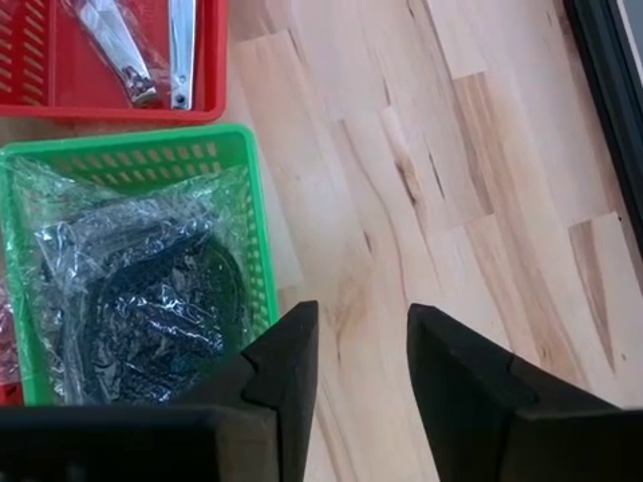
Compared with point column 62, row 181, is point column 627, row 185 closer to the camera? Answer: no
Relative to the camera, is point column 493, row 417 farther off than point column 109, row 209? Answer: no
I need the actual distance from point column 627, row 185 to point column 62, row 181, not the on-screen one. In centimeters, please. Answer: 34.1 centimetres
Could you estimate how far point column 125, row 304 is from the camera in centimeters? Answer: 19.1 centimetres
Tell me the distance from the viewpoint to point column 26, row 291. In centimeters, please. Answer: 18.6 centimetres
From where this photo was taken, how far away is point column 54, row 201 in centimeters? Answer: 19.3 centimetres
